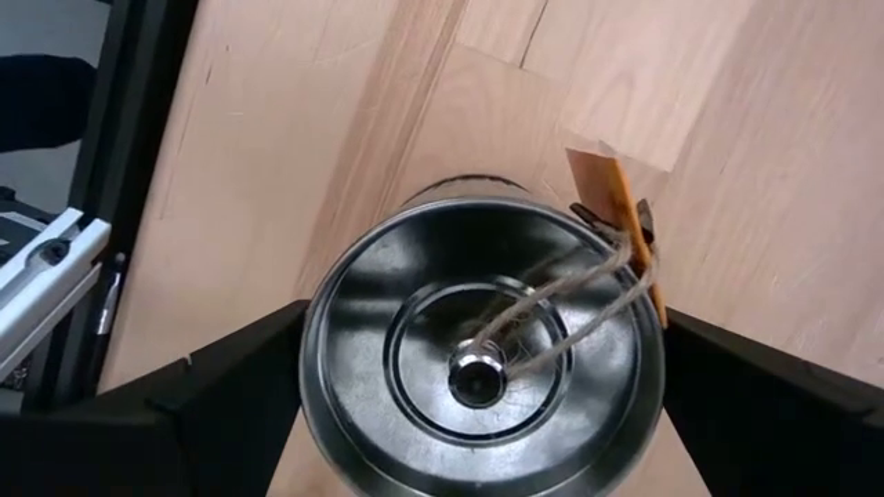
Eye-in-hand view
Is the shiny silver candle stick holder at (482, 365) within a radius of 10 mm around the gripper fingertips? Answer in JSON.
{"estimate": false}
